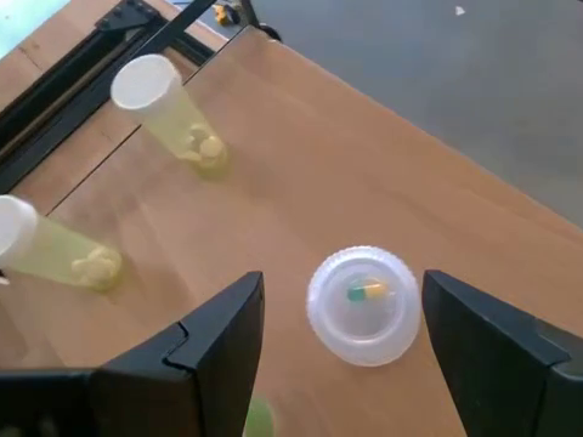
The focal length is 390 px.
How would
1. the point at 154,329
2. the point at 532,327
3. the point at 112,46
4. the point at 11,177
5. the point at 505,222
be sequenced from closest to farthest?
1. the point at 532,327
2. the point at 505,222
3. the point at 154,329
4. the point at 11,177
5. the point at 112,46

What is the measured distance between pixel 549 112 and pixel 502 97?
15.2 centimetres

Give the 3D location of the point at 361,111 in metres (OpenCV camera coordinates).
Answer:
(0.036, -0.055, 0.200)

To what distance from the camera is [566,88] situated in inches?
48.51

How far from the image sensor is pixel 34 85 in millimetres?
467

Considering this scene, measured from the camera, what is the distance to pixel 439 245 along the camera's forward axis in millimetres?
167

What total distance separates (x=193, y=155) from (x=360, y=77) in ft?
4.579

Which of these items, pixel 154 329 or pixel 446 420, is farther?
pixel 154 329

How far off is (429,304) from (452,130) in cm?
131.8

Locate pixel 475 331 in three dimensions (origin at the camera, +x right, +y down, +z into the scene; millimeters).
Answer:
(37, 23, 77)

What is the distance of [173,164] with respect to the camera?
0.709 ft

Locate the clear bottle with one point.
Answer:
(364, 305)

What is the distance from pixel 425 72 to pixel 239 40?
1.335 meters

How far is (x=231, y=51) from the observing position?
0.773 ft

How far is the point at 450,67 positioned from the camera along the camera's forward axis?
1.374 metres

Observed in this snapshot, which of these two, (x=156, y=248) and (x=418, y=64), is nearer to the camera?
(x=156, y=248)

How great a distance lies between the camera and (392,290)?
6.34 inches

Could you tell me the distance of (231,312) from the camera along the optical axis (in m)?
0.079
